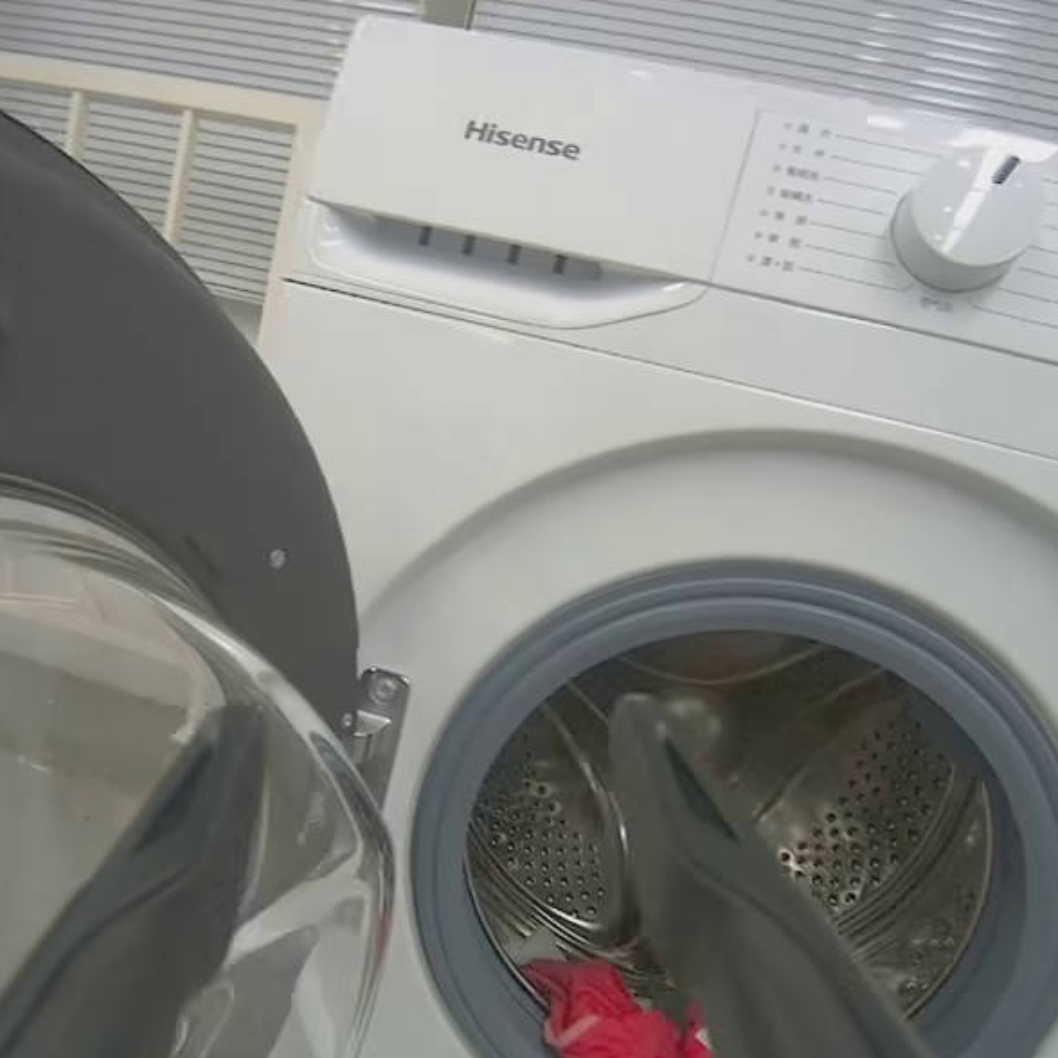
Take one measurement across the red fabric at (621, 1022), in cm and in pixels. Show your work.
Real span ~ 8.2 cm
Endpoints: (547, 1022), (672, 1022)
Apparent span = 672 - 547 = 125 px
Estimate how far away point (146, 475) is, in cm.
24.1
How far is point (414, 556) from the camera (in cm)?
44.3
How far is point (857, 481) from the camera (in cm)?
40.6
